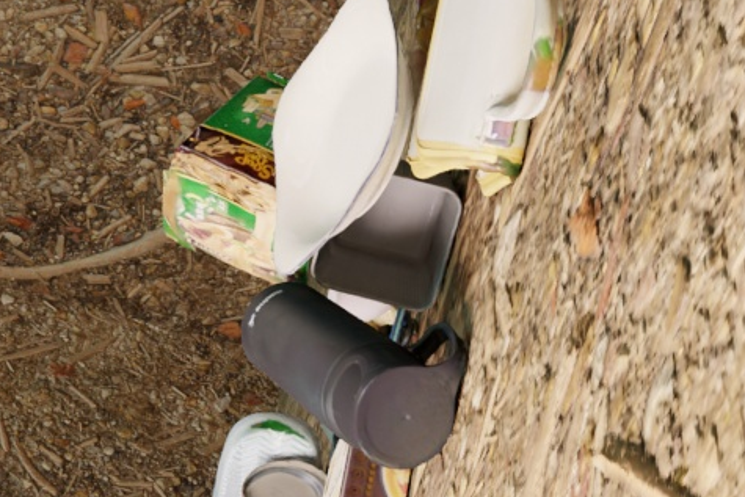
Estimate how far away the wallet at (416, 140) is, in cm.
115.6
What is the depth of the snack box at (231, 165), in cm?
104.2
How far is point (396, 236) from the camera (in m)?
0.993
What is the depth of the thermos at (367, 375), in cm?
89.5
